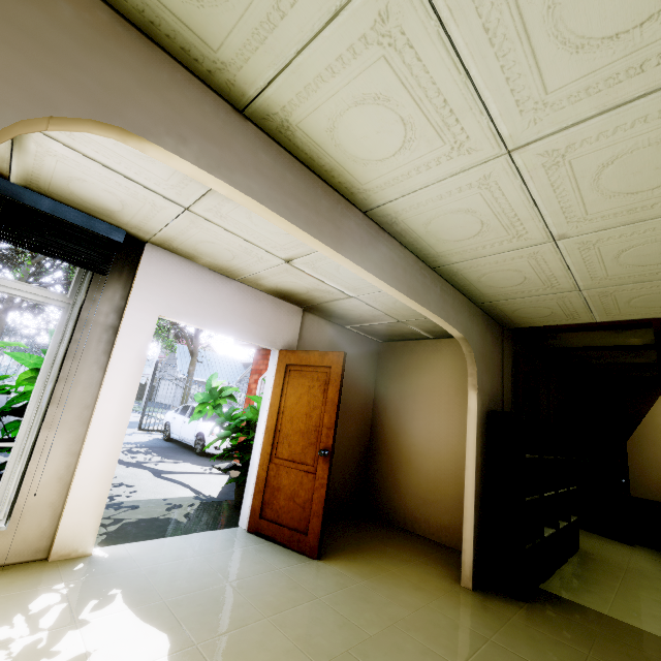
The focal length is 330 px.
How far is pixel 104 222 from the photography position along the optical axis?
2928 mm

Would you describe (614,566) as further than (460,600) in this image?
Yes

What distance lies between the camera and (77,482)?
107 inches

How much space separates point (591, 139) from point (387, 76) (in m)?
1.01

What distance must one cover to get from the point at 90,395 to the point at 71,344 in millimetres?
458

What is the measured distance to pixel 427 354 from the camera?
16.9ft

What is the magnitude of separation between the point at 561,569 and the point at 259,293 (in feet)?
16.2

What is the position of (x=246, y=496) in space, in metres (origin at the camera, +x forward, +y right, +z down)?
(3.92, -1.00, 1.97)

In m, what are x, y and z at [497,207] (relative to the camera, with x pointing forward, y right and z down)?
(2.10, 1.06, -0.78)

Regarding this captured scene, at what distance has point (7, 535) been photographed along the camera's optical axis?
2439 millimetres

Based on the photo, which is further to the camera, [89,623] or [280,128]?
[89,623]

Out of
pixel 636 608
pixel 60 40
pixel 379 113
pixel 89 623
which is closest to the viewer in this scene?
pixel 60 40

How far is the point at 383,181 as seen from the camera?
79.4 inches

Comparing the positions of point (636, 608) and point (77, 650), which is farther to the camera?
point (636, 608)

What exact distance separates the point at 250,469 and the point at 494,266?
11.3 feet

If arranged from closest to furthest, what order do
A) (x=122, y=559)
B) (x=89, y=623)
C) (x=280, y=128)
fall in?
(x=280, y=128), (x=89, y=623), (x=122, y=559)

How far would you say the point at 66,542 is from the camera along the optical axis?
2.64 m

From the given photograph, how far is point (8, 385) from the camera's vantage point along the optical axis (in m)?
3.13

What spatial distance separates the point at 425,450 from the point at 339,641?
9.67ft

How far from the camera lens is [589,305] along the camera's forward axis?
10.9 feet

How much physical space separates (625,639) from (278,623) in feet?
9.10

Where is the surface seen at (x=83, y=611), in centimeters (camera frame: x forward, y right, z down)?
(206, -154, 175)

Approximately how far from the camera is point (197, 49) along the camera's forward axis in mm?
1405
